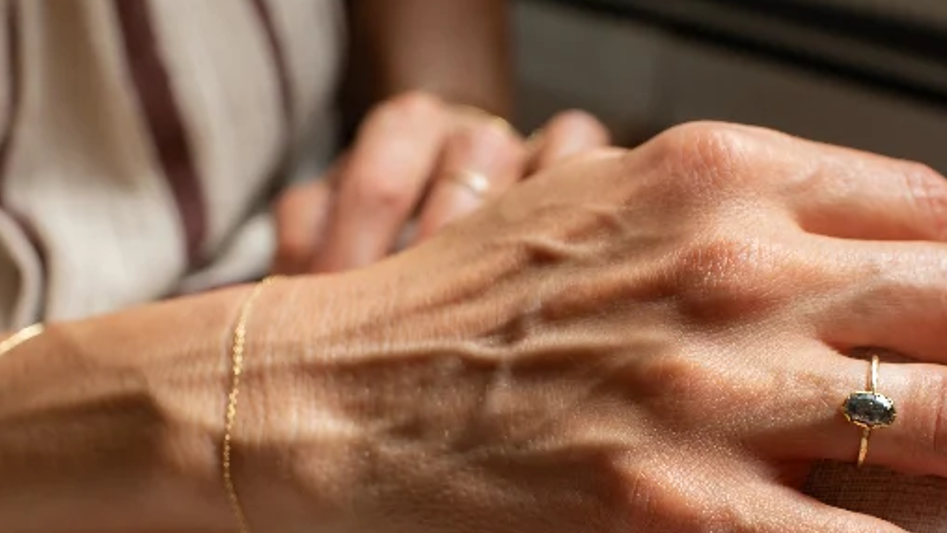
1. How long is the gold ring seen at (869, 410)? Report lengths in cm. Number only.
2.0
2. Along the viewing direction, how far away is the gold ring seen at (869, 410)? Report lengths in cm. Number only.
32.0
